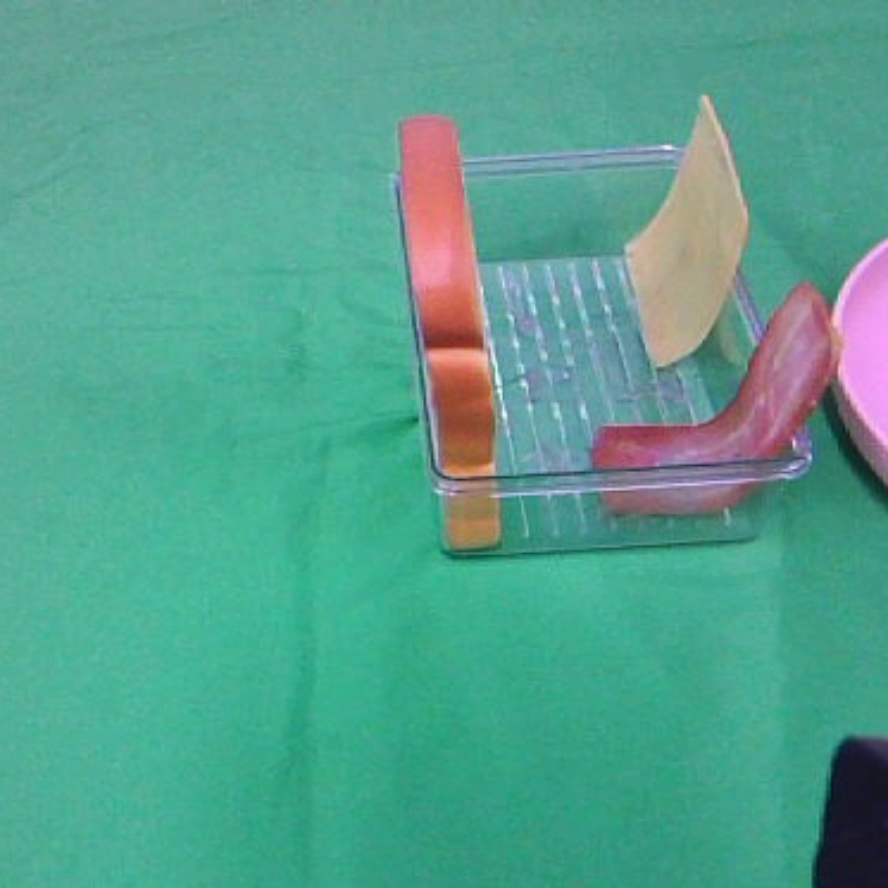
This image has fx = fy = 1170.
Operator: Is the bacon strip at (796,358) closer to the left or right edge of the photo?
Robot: Right
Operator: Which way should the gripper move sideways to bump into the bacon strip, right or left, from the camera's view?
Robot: Right
